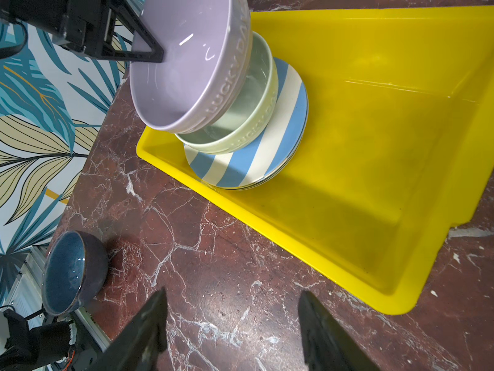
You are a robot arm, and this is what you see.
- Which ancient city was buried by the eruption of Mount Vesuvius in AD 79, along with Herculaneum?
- Pompeii
- Do I correct left or right to get aligned with the green bowl located at <247, 128>? Reply in plain English.
- From what I can see, right.
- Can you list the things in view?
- I can see a yellow tray, a striped plate, a green bowl, a purple bowl, a dark blue cup-like container, a marbled surface, a leaf-patterned covering and some black gripper parts.
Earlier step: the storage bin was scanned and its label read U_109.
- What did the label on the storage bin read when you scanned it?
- U_109
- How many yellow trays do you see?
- There is one yellow tray.
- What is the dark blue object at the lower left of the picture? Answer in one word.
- Cup
